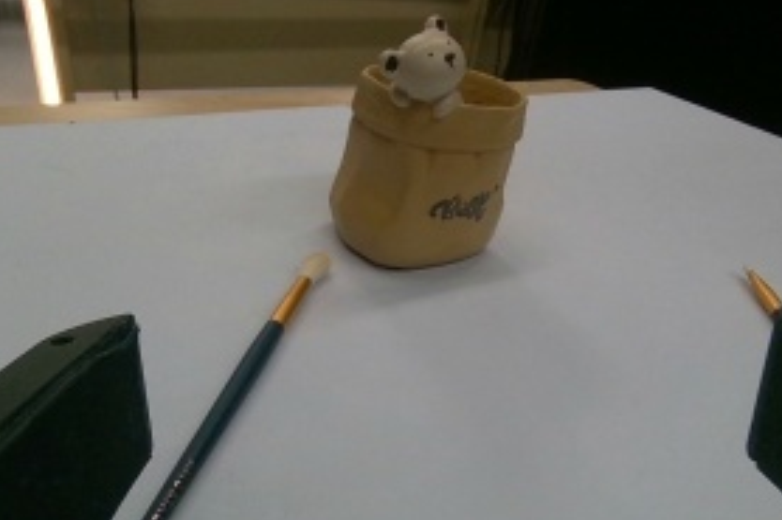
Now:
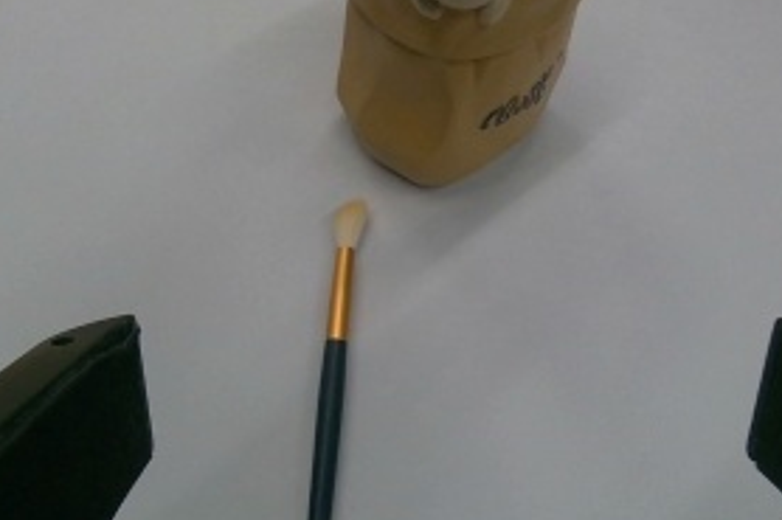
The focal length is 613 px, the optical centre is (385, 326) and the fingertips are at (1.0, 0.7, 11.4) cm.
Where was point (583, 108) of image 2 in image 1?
[516, 254]
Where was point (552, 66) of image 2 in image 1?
[490, 192]
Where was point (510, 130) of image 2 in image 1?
[453, 233]
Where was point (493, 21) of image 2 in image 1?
[443, 115]
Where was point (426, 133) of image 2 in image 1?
[385, 206]
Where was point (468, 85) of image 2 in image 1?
[422, 170]
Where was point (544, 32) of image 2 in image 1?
[482, 147]
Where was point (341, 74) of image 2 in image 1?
[334, 184]
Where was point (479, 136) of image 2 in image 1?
[428, 221]
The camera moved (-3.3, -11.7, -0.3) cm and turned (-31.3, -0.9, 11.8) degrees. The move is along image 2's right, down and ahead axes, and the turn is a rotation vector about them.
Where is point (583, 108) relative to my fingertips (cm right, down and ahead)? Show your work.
Match in image 1: (516, 254)
Lens distortion: small
With the camera's turn undone = (516, 254) rotated by (31.3, 0.9, -11.8) degrees = (500, -190)
Parallax in y = -190 − 108 = -298 px
Pixels from centre = -190 − 326 = -516 px
Depth = (focal length × move down − pixels from centre × move ahead) / parallax = (613 × (-11.7) − (-516) × (-0.3)) / (-298) = (-7172.1 − 154.8) / (-298) = -7326.9 / (-298) = 24.6 cm
Right of the camera = (x − centre x) × depth / focal length = (583 − 385) × 24.6 / 613 = 7.9 cm
Down from the camera = (y − centre y) × depth / focal length = (108 − 326) × 24.6 / 613 = -8.7 cm
Offset = (right, down, depth) − fingertips = (7.9, -8.7, 24.6) − (1.0, 0.7, 11.4) = (6.9, -9.4, 13.2) cm
Between the fingers? no
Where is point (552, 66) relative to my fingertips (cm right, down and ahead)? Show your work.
Match in image 1: (490, 192)
Lens distortion: small
With the camera's turn undone = (490, 192) rotated by (31.3, 0.9, -11.8) degrees = (456, -288)
Parallax in y = -288 − 66 = -354 px
Pixels from centre = -288 − 326 = -614 px
Depth = (focal length × move down − pixels from centre × move ahead) / parallax = (613 × (-11.7) − (-614) × (-0.3)) / (-354) = (-7172.1 − 184.2) / (-354) = -7356.3 / (-354) = 20.8 cm
Right of the camera = (x − centre x) × depth / focal length = (552 − 385) × 20.8 / 613 = 5.7 cm
Down from the camera = (y − centre y) × depth / focal length = (66 − 326) × 20.8 / 613 = -8.8 cm
Offset = (right, down, depth) − fingertips = (5.7, -8.8, 20.8) − (1.0, 0.7, 11.4) = (4.7, -9.5, 9.4) cm
Between the fingers? no
